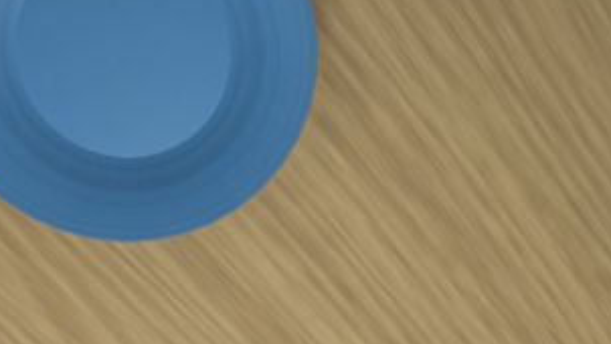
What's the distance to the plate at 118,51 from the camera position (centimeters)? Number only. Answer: 33.3
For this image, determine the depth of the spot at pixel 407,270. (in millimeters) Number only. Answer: 400
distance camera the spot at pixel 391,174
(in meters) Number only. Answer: 0.377
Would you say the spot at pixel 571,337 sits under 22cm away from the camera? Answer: No
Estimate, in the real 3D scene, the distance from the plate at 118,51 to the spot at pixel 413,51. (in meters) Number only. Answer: 0.134
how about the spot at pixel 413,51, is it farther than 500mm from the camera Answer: No
